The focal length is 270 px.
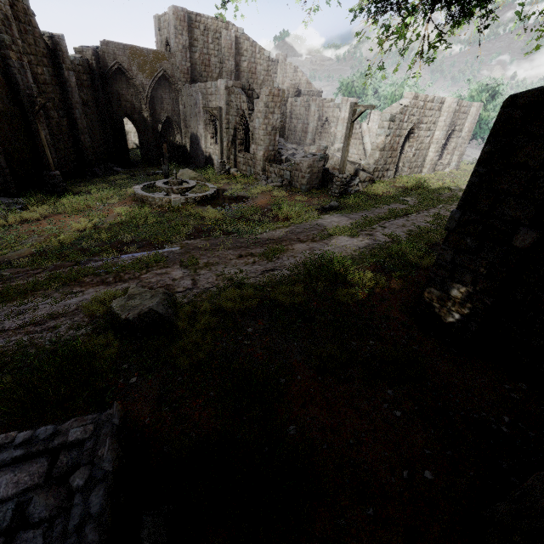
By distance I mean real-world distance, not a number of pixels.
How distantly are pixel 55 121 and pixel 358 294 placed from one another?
22.8 metres

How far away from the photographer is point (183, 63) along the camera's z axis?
87.9 feet

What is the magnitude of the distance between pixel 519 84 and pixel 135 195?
7972 centimetres

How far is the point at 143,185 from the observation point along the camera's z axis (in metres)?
14.6

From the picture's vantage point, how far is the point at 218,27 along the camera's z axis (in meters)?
27.4

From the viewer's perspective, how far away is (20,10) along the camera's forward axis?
15.3 meters

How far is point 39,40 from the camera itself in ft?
55.0

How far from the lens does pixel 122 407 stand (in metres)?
4.34

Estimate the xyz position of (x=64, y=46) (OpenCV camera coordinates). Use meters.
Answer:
(-14.15, -15.36, 18.52)

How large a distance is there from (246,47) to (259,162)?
769 inches

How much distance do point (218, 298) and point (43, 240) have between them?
7.28 meters

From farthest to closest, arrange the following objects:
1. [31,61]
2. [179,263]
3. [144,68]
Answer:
[144,68] → [31,61] → [179,263]

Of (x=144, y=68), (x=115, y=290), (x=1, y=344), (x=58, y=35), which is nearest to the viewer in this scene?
(x=1, y=344)

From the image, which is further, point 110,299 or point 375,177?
point 375,177

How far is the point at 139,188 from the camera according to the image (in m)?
14.1

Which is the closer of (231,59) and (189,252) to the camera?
(189,252)

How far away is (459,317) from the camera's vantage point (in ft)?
19.5

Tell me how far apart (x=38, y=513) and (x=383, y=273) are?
8.61 meters

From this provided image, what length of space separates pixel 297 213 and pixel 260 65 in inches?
1124

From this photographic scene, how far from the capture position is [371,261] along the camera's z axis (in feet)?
30.1

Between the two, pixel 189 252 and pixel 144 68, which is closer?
pixel 189 252

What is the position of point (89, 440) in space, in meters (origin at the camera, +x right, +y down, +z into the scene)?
(-2.14, 1.98, 3.19)

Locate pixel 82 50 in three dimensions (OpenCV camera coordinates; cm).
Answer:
(-1518, -1769, 2173)
